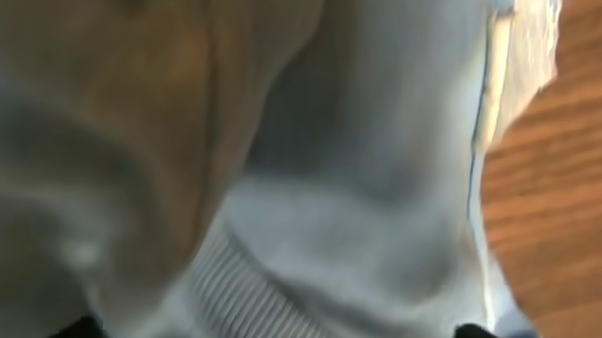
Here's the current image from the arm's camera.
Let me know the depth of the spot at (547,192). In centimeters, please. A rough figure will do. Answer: 15 cm.
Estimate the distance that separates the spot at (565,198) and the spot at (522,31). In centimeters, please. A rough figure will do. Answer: 6 cm.
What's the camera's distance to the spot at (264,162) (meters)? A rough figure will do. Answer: 0.10 m.
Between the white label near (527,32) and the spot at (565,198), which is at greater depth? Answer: The spot at (565,198).
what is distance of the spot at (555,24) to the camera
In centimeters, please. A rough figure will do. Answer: 12 cm.
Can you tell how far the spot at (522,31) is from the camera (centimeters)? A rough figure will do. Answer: 12 cm.
